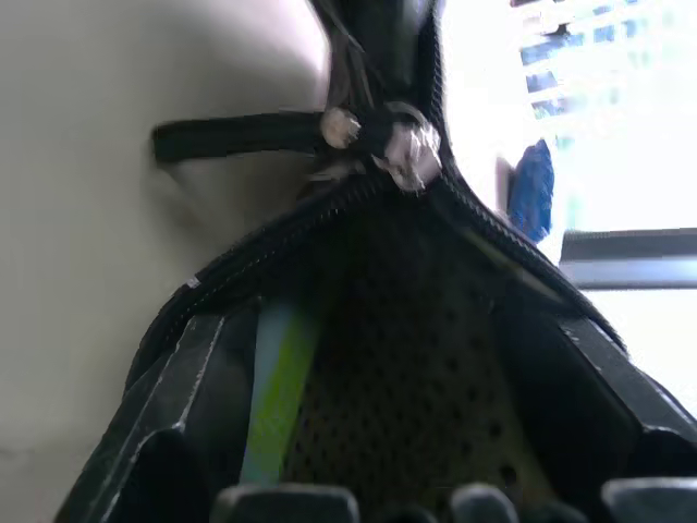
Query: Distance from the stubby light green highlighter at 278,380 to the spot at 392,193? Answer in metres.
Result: 0.051 m
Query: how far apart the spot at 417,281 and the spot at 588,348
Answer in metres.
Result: 0.037 m
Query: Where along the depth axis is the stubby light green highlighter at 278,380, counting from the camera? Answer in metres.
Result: 0.102 m
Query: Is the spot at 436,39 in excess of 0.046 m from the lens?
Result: yes
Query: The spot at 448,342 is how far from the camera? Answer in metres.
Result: 0.093 m
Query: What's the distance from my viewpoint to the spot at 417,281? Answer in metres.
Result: 0.096 m
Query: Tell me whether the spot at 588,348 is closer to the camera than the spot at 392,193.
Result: yes
